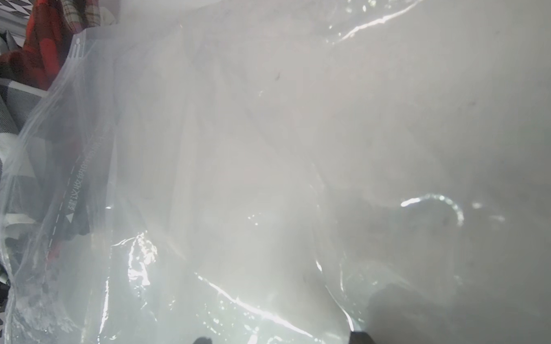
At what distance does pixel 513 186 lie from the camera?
0.241 ft

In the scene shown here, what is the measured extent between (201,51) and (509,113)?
152mm

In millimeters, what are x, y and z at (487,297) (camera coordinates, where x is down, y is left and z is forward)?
(31, -55, 76)

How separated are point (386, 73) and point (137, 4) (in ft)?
0.807

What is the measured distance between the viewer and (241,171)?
0.138 meters

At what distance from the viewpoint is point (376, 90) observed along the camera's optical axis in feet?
0.321

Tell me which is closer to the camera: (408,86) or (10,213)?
(408,86)

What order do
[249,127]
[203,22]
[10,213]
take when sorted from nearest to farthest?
[249,127] < [203,22] < [10,213]

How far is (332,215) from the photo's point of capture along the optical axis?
0.106m

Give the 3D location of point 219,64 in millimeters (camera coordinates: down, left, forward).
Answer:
(-57, 33, 158)

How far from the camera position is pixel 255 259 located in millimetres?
127

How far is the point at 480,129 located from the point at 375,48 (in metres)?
0.041

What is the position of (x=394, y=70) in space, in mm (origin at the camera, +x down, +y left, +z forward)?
(-30, -38, 94)

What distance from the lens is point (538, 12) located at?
0.239 feet

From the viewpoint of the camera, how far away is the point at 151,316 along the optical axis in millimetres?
174

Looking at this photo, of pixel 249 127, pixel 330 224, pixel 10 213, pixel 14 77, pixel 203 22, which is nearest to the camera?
pixel 330 224

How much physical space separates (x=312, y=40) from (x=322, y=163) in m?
0.048

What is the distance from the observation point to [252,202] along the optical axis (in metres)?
0.132

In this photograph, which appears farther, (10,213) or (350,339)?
(10,213)

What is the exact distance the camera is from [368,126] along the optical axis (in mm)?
99

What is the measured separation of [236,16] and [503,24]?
0.379 feet

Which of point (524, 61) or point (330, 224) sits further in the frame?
point (330, 224)

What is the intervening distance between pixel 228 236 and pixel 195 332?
0.058m
